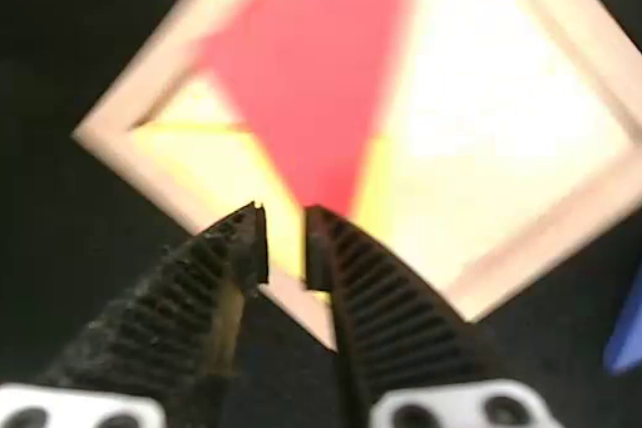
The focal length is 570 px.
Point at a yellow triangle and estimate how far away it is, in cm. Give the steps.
Location: (208, 170)
Edge pixels: (207, 211), (265, 157)
Size in pixels = sqrt((265 - 207)**2 + (211 - 157)**2) = 79 px
Actual size ~ 2.4 cm
Depth = focal length * actual size / size in pixels = 570 * 2.4 / 79 = 17.3 cm
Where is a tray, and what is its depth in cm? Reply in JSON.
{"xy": [566, 43], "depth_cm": 15.2}
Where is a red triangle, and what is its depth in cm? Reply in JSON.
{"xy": [315, 68], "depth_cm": 15.4}
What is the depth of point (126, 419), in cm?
7.4
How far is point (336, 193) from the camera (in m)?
0.166
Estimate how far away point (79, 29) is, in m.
0.151
